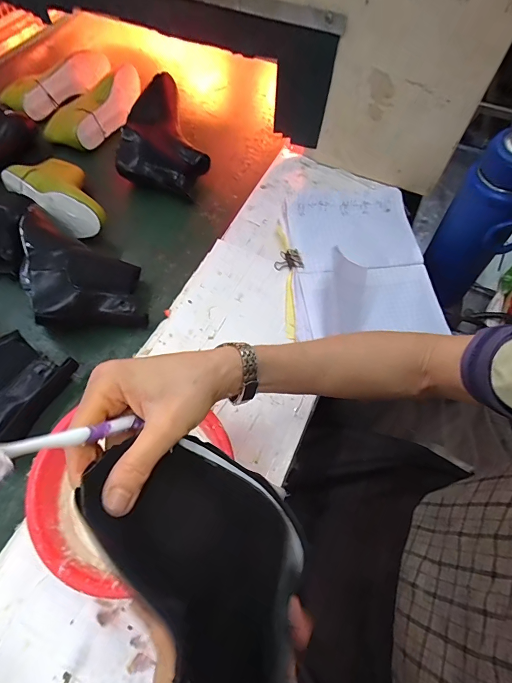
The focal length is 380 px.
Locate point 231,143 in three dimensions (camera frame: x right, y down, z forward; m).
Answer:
(-0.053, -0.424, 0.811)

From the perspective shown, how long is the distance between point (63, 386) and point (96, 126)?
1.832 feet

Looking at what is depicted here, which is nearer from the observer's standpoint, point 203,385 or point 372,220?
point 203,385

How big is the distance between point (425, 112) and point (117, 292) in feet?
1.798

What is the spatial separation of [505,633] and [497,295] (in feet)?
1.826

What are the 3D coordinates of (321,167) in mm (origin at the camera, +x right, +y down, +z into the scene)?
(126, -336, 729)

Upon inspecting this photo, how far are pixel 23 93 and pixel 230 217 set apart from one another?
54.0 centimetres

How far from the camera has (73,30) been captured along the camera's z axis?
0.977m

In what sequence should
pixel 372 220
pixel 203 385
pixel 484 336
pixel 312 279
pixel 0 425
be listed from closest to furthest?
pixel 203 385 → pixel 484 336 → pixel 0 425 → pixel 312 279 → pixel 372 220

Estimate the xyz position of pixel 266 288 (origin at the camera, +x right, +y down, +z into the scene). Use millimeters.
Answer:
(15, -81, 573)

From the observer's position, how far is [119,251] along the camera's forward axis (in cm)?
64.6

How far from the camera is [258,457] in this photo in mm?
459

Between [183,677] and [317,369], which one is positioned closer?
[183,677]

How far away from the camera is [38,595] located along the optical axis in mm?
377

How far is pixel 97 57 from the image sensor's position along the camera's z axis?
0.852 metres

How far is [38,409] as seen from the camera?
484 millimetres

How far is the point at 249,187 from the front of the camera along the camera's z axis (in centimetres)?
72.3

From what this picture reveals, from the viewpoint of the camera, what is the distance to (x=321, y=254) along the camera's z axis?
1.949 feet

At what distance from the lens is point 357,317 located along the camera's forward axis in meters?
0.561

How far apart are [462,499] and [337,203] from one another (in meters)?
0.503

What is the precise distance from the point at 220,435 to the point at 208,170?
542 millimetres

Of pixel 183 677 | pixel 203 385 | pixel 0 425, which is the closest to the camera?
pixel 183 677
